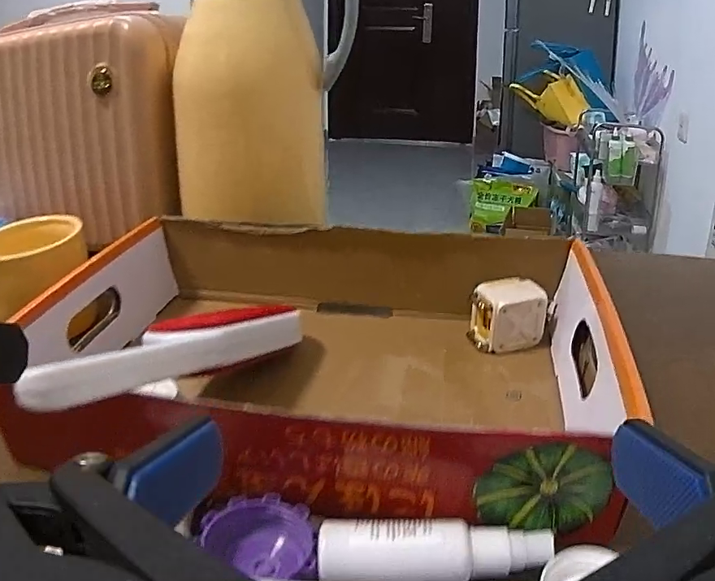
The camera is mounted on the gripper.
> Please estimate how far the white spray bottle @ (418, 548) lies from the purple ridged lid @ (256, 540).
7.1cm
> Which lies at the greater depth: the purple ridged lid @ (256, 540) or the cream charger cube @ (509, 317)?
The cream charger cube
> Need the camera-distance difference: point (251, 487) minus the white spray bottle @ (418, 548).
3.7cm
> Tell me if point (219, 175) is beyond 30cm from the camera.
Yes
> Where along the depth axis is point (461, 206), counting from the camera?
328.4cm
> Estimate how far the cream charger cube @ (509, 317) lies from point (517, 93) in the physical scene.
255.6cm
